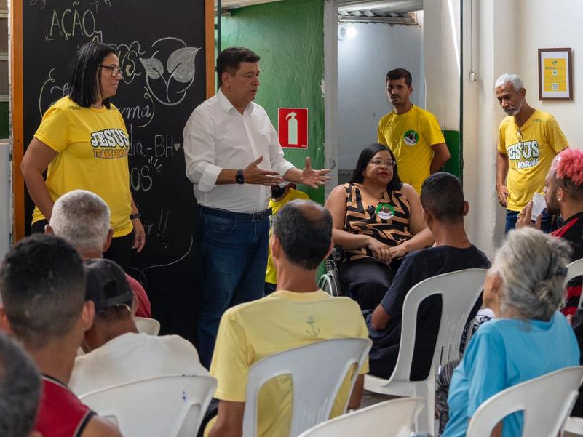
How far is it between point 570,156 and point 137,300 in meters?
2.39

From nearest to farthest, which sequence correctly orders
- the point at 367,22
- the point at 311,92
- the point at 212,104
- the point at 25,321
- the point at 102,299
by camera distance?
the point at 25,321 → the point at 102,299 → the point at 212,104 → the point at 311,92 → the point at 367,22

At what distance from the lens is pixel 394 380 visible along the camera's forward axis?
386cm

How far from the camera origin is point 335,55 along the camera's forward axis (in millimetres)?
7254

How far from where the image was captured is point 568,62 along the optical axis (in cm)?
763

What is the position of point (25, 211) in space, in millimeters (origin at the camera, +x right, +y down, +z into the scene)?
(-1283, -32, 4643)

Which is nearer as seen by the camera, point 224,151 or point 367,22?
point 224,151

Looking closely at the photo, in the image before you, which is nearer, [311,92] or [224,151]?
[224,151]

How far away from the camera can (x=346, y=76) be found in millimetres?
11387

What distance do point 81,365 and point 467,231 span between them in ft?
19.6

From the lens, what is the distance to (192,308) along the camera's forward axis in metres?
5.49

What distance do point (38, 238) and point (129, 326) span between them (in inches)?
17.5

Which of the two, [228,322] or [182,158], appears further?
[182,158]

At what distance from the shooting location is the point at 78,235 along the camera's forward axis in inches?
133

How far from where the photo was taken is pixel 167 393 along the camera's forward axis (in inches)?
91.3

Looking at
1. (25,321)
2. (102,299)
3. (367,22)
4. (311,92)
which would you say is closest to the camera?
(25,321)

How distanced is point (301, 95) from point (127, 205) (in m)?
3.07

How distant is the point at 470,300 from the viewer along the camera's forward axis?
12.7 ft

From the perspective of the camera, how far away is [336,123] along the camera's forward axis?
729 cm

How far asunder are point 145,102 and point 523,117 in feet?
10.1

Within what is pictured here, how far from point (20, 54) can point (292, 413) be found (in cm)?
270

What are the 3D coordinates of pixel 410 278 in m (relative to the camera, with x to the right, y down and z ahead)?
(0.49, 0.25, 3.89)

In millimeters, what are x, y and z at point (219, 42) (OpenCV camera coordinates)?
(-420, -1029, 5549)
